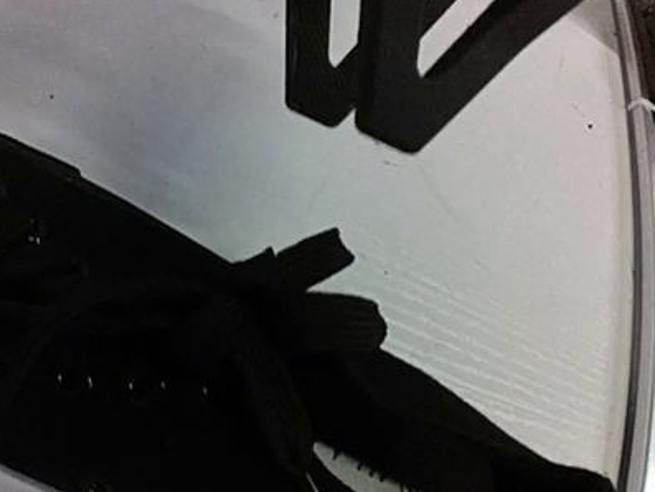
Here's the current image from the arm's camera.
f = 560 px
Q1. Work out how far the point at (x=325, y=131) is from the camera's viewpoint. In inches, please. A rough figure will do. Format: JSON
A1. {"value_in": 9}

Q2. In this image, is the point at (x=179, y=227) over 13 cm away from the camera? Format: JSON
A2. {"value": true}

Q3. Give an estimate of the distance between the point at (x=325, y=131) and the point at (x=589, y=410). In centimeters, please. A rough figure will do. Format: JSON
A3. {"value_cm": 16}

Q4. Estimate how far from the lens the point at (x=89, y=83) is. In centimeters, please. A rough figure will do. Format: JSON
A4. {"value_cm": 20}

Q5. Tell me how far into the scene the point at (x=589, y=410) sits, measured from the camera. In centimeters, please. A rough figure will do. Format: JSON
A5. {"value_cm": 22}

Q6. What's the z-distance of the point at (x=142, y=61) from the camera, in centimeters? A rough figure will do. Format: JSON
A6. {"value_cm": 21}

